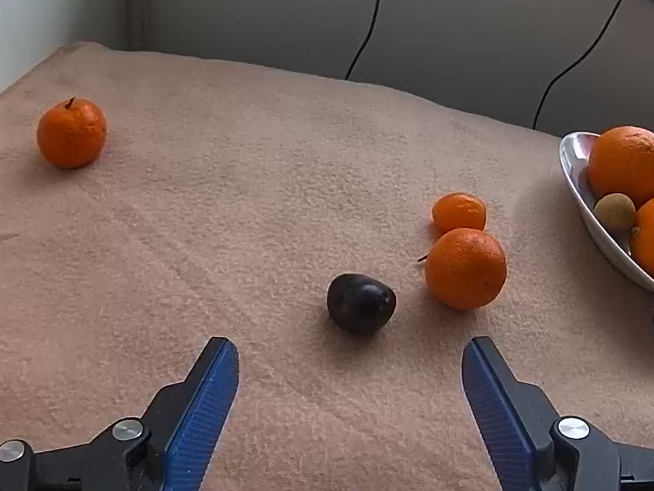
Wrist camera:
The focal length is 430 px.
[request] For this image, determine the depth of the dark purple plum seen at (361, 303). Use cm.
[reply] 16.2 cm.
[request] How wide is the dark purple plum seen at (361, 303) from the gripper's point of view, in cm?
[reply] 2.7 cm.
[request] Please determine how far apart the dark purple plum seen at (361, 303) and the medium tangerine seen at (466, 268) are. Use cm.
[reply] 4.8 cm.
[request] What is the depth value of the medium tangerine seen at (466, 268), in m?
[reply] 0.175 m.
